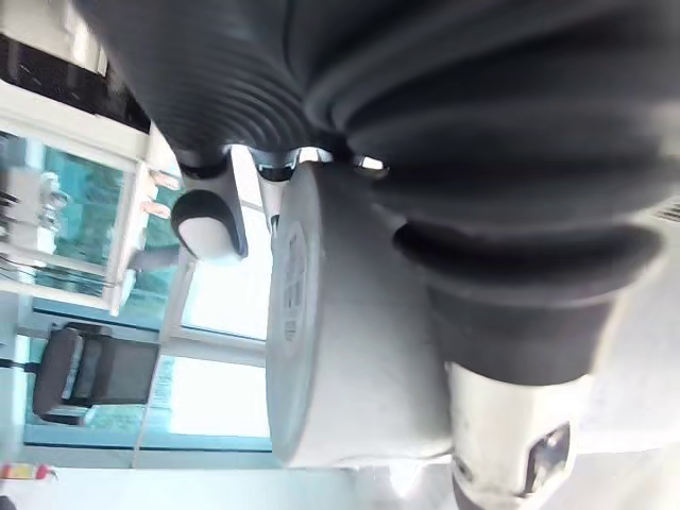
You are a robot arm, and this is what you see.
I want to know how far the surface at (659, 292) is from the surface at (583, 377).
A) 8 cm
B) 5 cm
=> A)
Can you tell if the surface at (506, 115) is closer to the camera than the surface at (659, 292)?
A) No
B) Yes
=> B)
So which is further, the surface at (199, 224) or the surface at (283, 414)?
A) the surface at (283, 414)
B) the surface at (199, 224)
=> B)
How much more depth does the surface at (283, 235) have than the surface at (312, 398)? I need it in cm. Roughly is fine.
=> 4 cm
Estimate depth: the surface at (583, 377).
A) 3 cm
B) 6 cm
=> B)
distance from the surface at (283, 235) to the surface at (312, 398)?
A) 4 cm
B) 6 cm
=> B)
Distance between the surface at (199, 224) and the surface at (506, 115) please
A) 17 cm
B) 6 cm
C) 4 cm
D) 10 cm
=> D)
